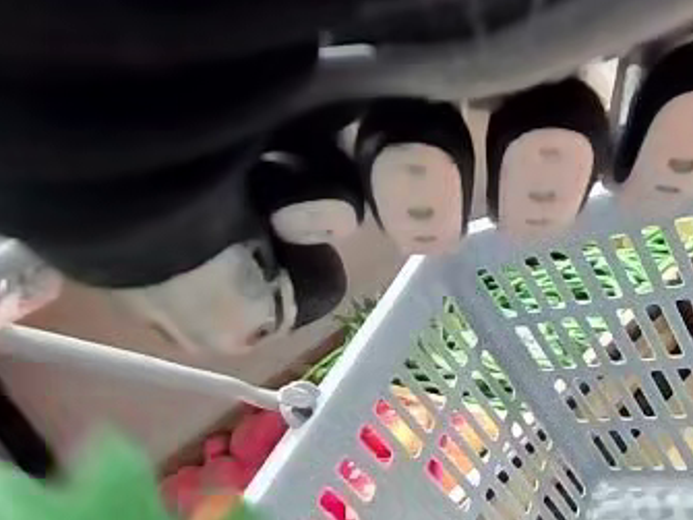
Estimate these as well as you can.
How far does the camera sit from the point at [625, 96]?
That's 7.7 cm.
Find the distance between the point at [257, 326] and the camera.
Maybe 9.5 cm.
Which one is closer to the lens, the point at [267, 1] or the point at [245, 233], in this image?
The point at [267, 1] sits closer.
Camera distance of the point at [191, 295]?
Approximately 8.5 cm.
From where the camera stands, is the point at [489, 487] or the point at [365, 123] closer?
The point at [365, 123] is nearer the lens.
